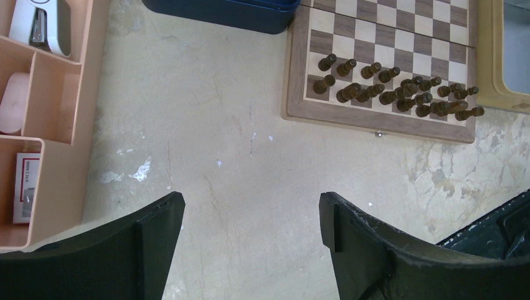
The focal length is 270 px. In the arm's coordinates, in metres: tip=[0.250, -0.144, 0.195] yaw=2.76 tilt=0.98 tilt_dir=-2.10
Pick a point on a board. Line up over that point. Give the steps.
Board: pixel (328, 32)
Where the gripper would land: (228, 192)
Gap right in the picture ≈ 0.119 m
Gap up in the picture ≈ 0.202 m
Picture right, in the arm's axes = (cos(yaw), sin(yaw)) = (cos(2.76), sin(2.76)) = (-0.928, 0.372)
Picture up, in the arm's axes = (-sin(yaw), cos(yaw)) = (-0.372, -0.928)
Move = gap right × picture right + gap up × picture up = 0.119 × (-0.928, 0.372) + 0.202 × (-0.372, -0.928) = (-0.186, -0.143) m
New position = tip + move = (0.250, -0.144) + (-0.186, -0.143) = (0.064, -0.287) m
Length of the move = √((-0.186)² + (-0.143)²) = 0.235 m
Lined up before the move (within 0.02 m)? 0.235 ≥ 0.02, so no
